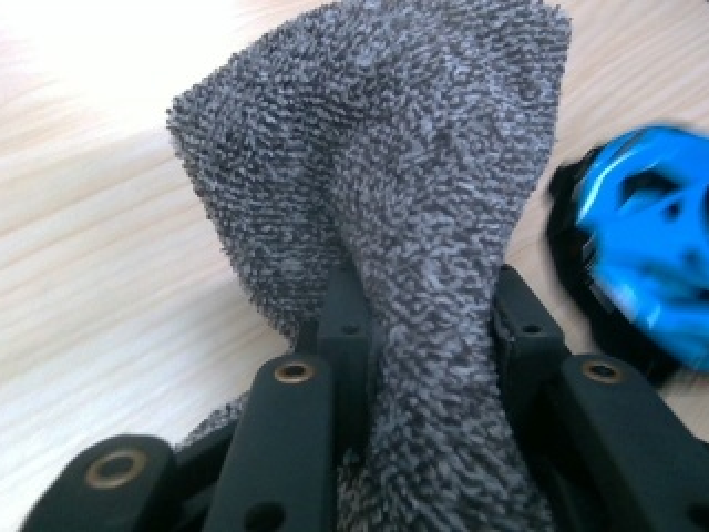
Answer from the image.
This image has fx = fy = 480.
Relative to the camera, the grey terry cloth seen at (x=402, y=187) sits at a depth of 83 millimeters.
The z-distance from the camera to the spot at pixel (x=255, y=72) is 96 millimeters.
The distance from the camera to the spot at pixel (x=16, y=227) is 167 millimeters.
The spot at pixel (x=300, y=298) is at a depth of 105 millimeters.
